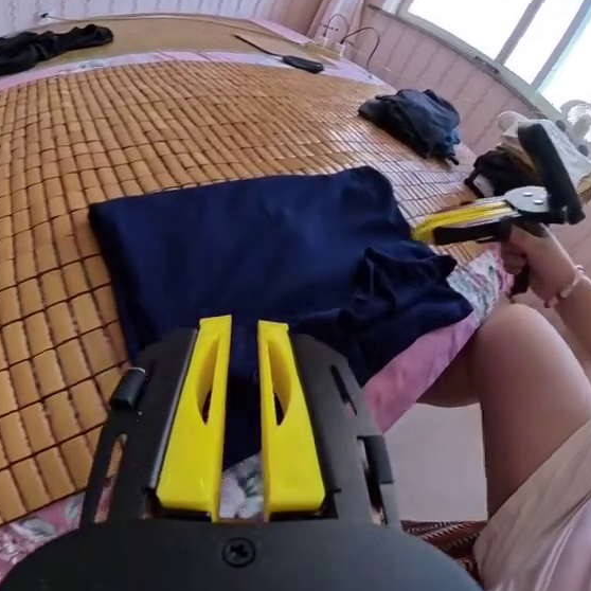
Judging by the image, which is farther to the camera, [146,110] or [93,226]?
[146,110]

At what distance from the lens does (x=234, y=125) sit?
0.548m

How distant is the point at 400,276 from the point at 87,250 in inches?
16.20

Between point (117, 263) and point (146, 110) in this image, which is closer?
point (117, 263)

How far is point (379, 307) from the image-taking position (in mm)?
372

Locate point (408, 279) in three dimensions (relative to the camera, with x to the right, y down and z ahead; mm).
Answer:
(168, -25, 429)

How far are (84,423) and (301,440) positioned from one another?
0.230 metres

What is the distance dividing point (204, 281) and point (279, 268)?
3.62 inches

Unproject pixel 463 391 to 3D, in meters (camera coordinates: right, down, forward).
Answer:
(0.366, 0.196, 0.570)

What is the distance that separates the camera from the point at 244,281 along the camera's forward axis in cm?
32.7

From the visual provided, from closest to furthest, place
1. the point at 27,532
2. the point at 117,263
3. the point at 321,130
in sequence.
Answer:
the point at 27,532
the point at 117,263
the point at 321,130

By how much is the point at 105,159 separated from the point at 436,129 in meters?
0.916

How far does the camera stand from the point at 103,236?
0.936 ft

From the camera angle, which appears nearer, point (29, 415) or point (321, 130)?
point (29, 415)

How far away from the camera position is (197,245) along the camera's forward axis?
0.327 meters

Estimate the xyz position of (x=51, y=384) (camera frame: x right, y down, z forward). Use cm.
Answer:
(-21.7, 7.8, 19.9)

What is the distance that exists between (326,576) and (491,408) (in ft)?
1.750

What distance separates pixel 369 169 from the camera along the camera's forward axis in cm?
55.1

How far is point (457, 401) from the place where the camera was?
0.603 m

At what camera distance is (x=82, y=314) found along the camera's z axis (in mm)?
243

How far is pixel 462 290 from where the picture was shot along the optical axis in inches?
20.51

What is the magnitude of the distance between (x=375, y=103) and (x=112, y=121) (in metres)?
0.768

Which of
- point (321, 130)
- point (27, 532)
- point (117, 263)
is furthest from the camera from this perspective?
point (321, 130)
